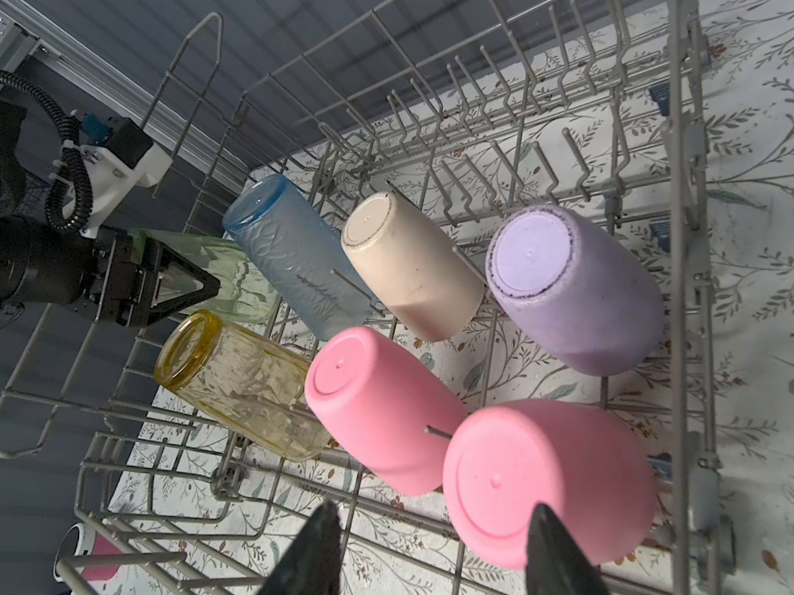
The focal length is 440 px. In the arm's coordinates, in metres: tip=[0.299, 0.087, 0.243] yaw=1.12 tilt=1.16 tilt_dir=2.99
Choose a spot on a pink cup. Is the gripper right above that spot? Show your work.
Pink cup: pixel (547, 478)
Going straight down, the gripper lands at: (652, 565)
Error right in the picture ≈ -0.003 m
Error up in the picture ≈ 0.023 m
Picture right, in the arm's axes = (cos(yaw), sin(yaw)) = (cos(1.12), sin(1.12)) = (0.436, 0.900)
Picture up, in the arm's axes = (-sin(yaw), cos(yaw)) = (-0.900, 0.436)
Move = error right · picture right + error up · picture up = -0.003 · (0.436, 0.900) + 0.023 · (-0.900, 0.436) = (-0.022, 0.007) m
Target = tip + move = (0.299, 0.087) + (-0.022, 0.007) = (0.277, 0.094) m
Length of the move = √((-0.022)² + 0.007²) = 0.023 m
Lined up (within 0.02 m)? 0.023 ≥ 0.02, so no
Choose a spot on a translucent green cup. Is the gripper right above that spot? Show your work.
Translucent green cup: pixel (231, 275)
Going straight down, the gripper lands at: (652, 565)
Error right in the picture ≈ -0.318 m
Error up in the picture ≈ 0.246 m
Picture right, in the arm's axes = (cos(yaw), sin(yaw)) = (cos(1.12), sin(1.12)) = (0.436, 0.900)
Picture up, in the arm's axes = (-sin(yaw), cos(yaw)) = (-0.900, 0.436)
Move = error right · picture right + error up · picture up = -0.318 · (0.436, 0.900) + 0.246 · (-0.900, 0.436) = (-0.360, -0.179) m
Target = tip + move = (0.299, 0.087) + (-0.360, -0.179) = (-0.061, -0.092) m
Length of the move = √((-0.360)² + (-0.179)²) = 0.402 m
Lined up (within 0.02 m)? 0.402 ≥ 0.02, so no
